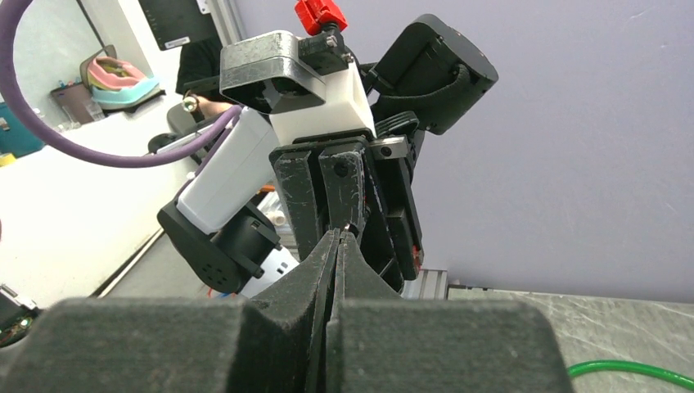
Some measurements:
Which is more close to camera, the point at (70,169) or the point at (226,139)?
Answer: The point at (226,139)
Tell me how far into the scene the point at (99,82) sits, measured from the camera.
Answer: Around 97 inches
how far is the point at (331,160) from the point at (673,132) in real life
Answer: Around 22 inches
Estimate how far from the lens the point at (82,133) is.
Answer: Around 91 inches
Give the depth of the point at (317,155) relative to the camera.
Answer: Around 7 inches
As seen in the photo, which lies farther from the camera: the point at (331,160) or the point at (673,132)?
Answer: The point at (673,132)
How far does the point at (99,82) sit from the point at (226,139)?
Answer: Around 112 inches
